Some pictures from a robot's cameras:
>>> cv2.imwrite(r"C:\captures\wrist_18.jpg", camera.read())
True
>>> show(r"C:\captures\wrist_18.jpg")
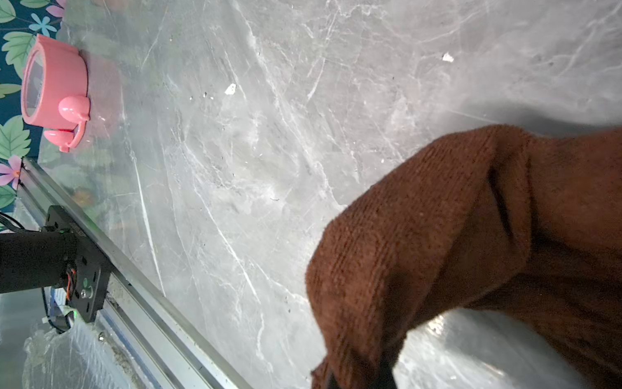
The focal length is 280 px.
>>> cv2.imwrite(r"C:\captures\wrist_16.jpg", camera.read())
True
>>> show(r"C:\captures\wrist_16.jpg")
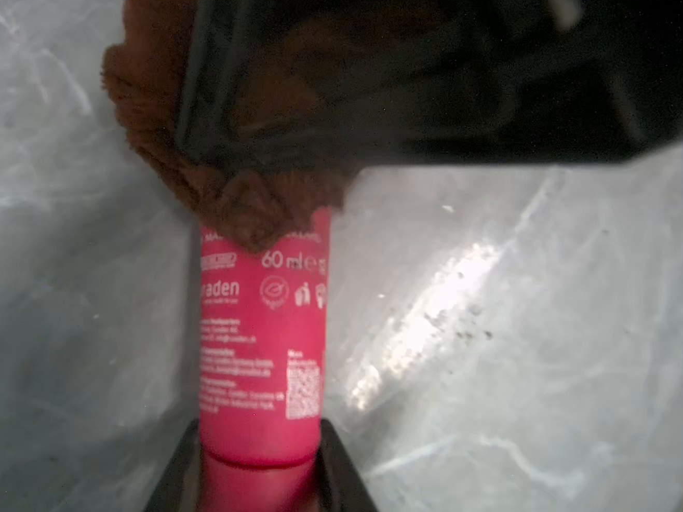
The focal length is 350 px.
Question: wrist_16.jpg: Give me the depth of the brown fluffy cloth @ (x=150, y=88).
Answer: 79 mm.

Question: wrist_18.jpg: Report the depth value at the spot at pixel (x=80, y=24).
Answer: 479 mm.

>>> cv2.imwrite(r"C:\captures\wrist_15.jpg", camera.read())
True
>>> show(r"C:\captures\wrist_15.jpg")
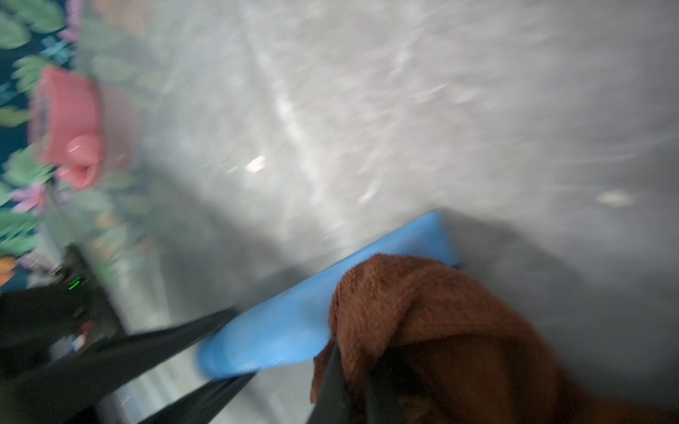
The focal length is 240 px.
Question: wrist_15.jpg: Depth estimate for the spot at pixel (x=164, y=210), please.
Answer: 225 mm.

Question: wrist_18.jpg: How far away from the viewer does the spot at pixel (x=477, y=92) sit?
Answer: 127 mm.

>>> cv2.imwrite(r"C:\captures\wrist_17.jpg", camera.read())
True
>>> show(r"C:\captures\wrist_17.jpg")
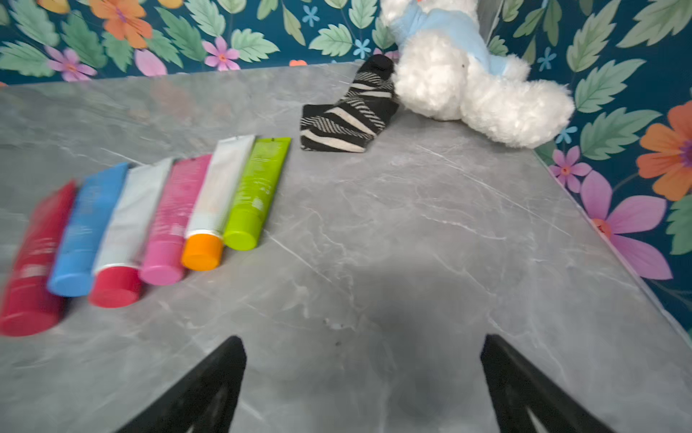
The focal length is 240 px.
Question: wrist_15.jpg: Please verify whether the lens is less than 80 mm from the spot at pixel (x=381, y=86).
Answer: Nope.

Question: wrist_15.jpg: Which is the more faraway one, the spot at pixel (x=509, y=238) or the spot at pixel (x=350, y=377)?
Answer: The spot at pixel (x=509, y=238).

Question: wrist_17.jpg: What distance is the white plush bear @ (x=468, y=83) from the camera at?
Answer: 270 mm.

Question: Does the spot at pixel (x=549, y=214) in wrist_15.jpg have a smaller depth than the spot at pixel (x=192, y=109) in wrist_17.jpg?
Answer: Yep.

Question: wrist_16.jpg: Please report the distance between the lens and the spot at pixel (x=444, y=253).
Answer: 115 mm.

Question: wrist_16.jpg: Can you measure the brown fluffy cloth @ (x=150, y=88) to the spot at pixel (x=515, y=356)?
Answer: 124 mm.

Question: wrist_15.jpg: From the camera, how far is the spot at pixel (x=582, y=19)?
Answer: 83 mm.

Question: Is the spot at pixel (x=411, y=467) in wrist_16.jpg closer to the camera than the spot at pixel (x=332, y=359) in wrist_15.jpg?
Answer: Nope.

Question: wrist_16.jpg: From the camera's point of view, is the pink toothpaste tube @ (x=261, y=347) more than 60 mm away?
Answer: Yep.

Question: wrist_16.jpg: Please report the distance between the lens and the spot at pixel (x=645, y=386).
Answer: 123 mm.

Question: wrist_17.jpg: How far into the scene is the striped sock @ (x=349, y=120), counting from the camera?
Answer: 313 mm.

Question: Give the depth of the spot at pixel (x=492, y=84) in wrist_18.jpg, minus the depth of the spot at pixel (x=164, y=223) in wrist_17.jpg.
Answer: -110 mm.

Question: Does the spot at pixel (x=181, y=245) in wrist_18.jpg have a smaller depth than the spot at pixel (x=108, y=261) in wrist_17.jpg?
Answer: Nope.

